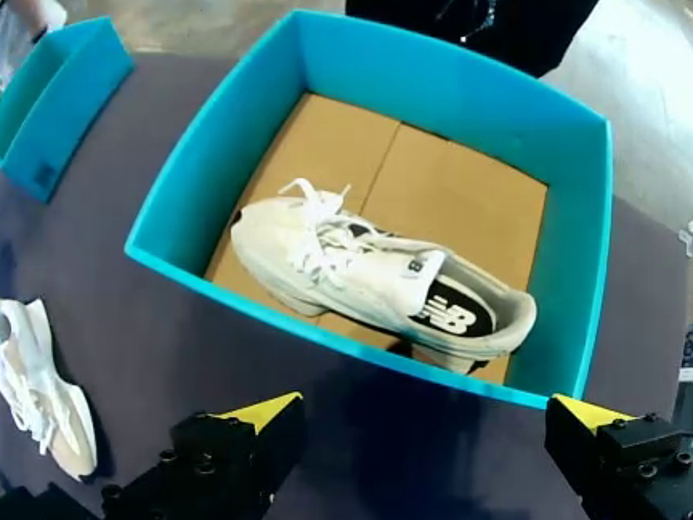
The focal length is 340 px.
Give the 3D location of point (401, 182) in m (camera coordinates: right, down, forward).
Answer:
(0.063, -0.092, 0.386)

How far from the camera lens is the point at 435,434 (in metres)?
0.313

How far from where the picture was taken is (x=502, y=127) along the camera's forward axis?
1.109ft

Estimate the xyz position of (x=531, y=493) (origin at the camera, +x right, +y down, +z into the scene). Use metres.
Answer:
(0.200, 0.277, 0.281)

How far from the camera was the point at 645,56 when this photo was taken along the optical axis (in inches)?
62.43

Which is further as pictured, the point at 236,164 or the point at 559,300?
the point at 236,164

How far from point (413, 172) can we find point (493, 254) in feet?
0.446

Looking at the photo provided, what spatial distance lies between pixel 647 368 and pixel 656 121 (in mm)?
2210

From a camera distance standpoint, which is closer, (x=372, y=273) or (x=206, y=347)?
(x=372, y=273)

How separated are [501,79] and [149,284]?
1.507ft

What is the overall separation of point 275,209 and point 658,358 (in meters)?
0.536

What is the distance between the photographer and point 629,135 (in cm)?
133.5

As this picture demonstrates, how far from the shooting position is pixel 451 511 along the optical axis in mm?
285

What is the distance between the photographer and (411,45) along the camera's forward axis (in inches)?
11.66

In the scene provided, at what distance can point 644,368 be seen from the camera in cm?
31.0

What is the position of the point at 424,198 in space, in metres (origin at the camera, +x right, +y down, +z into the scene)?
(0.088, -0.072, 0.380)

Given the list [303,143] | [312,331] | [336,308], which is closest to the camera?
[312,331]

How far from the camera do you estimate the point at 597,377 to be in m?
0.314

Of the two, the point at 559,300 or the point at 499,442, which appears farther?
the point at 499,442

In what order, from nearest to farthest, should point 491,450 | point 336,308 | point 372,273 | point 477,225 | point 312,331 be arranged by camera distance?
point 312,331
point 372,273
point 336,308
point 491,450
point 477,225

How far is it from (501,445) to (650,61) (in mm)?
3213

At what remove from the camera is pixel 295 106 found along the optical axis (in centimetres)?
41.8

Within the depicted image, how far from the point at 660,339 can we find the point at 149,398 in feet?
2.271
